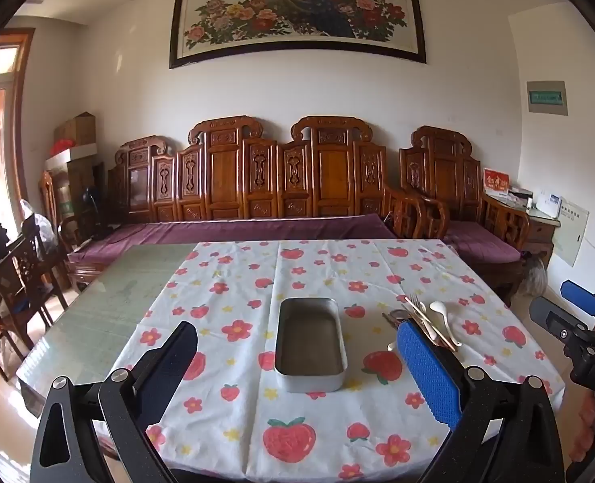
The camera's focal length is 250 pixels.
How far does the strawberry-print tablecloth at (298, 269) lie from the point of view of this shot? Reply in plain English. -> The distance between the lens and the strawberry-print tablecloth at (298, 269) is 0.760 metres.
How far does the empty rectangular metal tray at (310, 377) lie from the point of view of this shot? Reply in plain English. -> The distance between the lens and the empty rectangular metal tray at (310, 377) is 0.348 metres.
How far does the carved wooden sofa at (282, 188) lie from the point of view of this shot? Reply in plain English. -> The distance between the lens and the carved wooden sofa at (282, 188) is 1.547 metres.
How far does the spot at pixel (471, 352) lie from the point of view of this shot? Reply in plain English. -> The distance between the lens and the spot at pixel (471, 352) is 0.404 metres.
How far does the spot at pixel (466, 80) lie from the point of view of this shot? Reply in plain English. -> The distance between the lens and the spot at pixel (466, 80) is 1.260 metres.
